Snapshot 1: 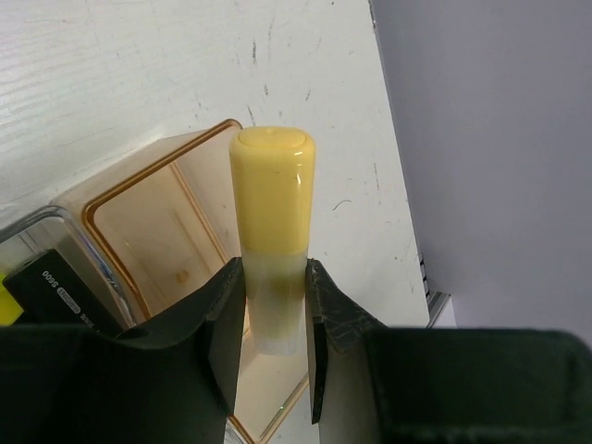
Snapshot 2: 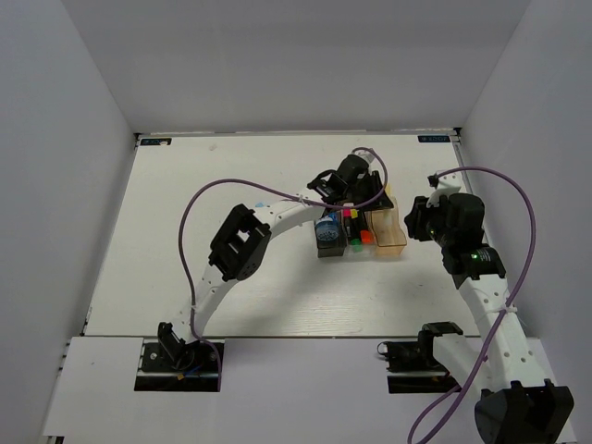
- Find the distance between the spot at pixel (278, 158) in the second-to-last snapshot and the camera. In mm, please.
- 103 mm
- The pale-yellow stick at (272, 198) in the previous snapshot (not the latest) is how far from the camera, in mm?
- 111 mm
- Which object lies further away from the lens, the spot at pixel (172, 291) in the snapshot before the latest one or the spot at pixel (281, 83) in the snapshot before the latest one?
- The spot at pixel (281, 83) in the snapshot before the latest one
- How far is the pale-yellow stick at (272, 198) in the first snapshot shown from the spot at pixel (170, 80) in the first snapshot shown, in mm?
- 136 mm
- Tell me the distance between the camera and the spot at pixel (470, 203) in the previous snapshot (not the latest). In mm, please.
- 461 mm
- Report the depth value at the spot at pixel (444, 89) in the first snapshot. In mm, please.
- 401 mm
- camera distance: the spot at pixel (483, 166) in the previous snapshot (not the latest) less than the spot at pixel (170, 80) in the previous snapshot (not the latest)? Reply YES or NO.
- NO
